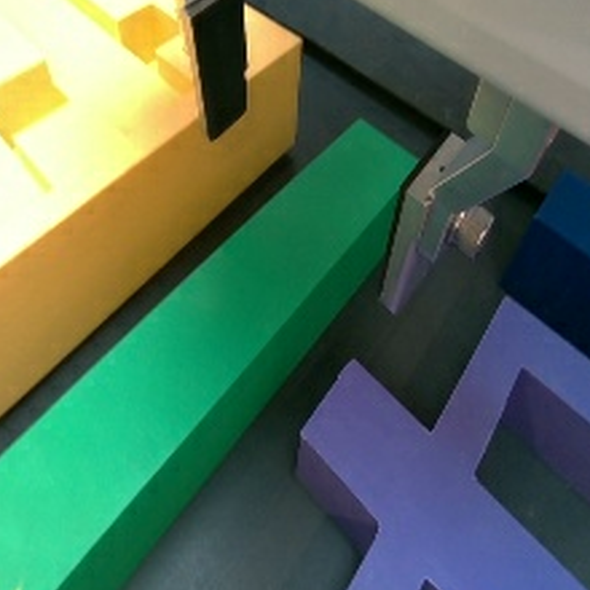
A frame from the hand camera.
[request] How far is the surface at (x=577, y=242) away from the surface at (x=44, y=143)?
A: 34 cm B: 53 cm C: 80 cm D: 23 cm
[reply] D
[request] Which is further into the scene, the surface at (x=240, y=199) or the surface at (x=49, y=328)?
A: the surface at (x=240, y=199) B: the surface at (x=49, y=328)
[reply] A
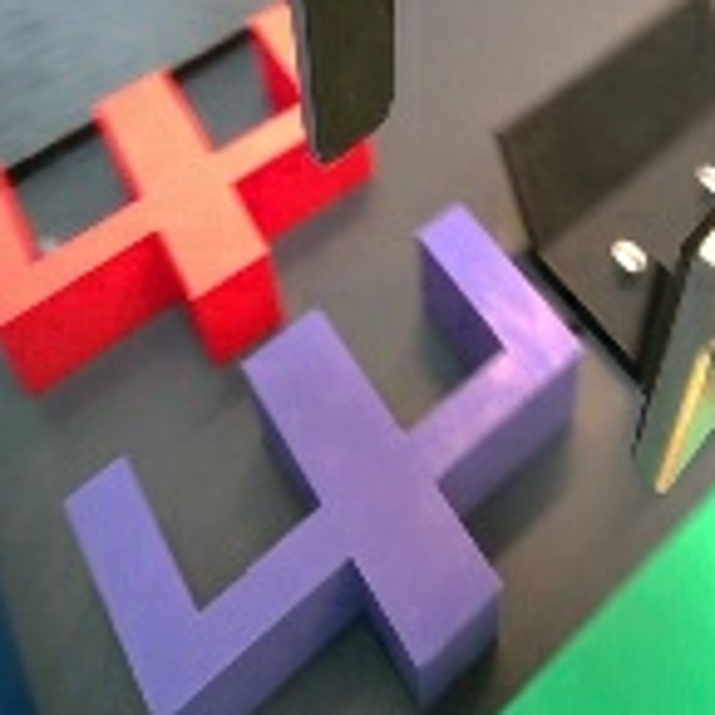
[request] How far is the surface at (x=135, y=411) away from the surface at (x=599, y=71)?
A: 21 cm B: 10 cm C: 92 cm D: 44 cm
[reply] A
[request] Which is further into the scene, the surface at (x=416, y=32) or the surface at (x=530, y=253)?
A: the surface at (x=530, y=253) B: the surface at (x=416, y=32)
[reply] B
